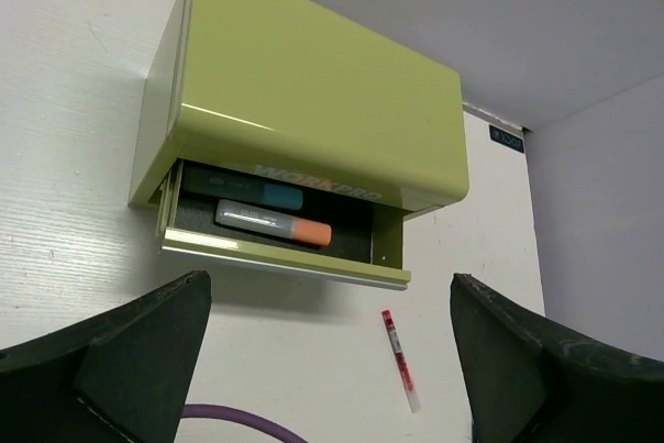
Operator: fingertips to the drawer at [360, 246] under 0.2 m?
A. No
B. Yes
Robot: A. No
